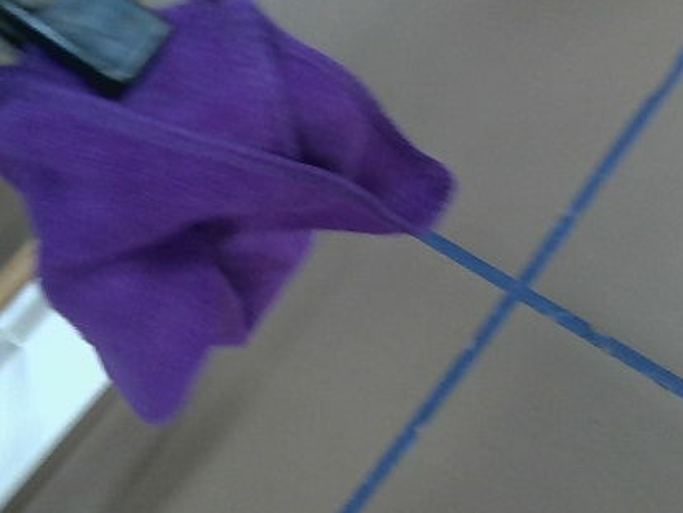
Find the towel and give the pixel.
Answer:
197,202
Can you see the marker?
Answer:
No
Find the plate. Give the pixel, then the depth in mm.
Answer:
The camera can't see the plate from here.
